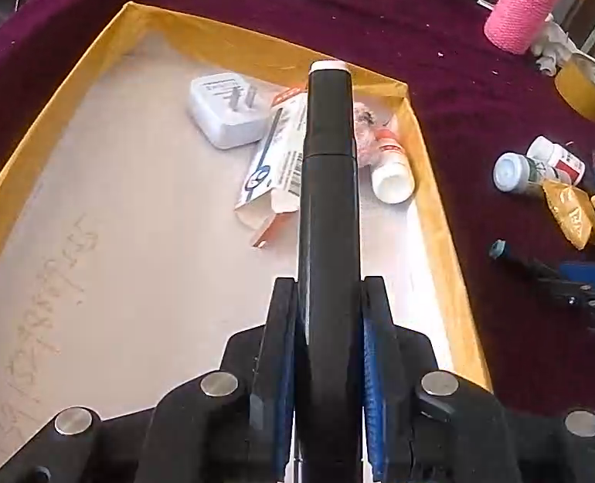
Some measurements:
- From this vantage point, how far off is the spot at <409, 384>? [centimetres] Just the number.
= 8.2
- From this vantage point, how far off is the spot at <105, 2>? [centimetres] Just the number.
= 34.5
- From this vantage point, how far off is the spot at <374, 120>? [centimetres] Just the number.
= 31.6
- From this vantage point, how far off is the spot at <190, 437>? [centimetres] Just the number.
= 7.1
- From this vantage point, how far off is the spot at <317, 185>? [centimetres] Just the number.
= 11.7
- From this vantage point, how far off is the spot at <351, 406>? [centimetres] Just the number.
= 9.7
